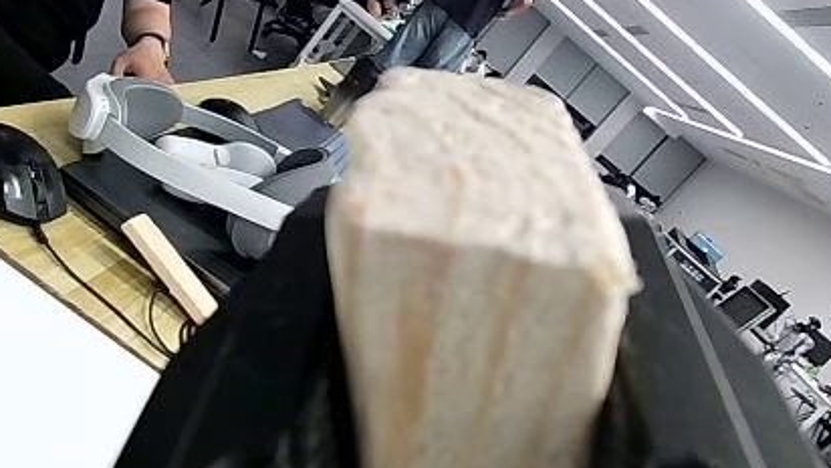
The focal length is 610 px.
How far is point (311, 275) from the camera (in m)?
0.067
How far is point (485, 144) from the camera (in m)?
0.069
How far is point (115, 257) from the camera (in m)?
0.526
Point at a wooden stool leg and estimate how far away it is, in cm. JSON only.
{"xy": [483, 456], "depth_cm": 6.2}
